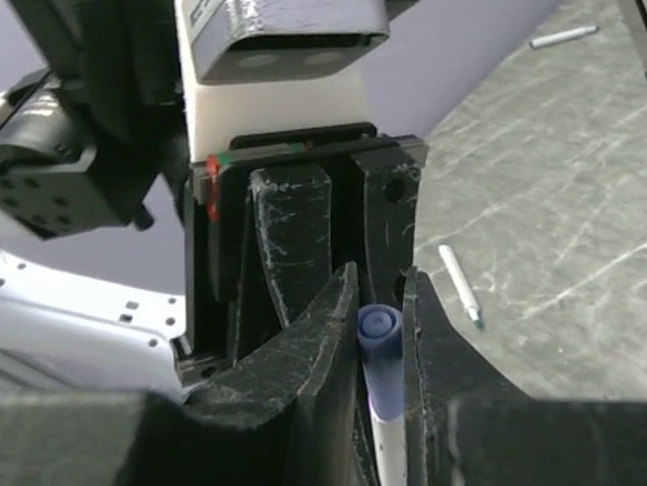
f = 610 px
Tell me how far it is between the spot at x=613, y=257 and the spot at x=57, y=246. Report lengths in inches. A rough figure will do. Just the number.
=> 22
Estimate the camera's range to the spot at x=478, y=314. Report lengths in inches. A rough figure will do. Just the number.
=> 20
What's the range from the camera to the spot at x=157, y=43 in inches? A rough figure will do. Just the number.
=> 8
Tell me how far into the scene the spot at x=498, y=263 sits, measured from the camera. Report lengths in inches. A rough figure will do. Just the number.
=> 20
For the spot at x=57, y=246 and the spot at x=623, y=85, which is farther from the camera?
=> spot at x=57, y=246
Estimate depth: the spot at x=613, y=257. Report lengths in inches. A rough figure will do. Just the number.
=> 17
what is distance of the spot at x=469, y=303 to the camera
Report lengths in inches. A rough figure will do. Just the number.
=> 20
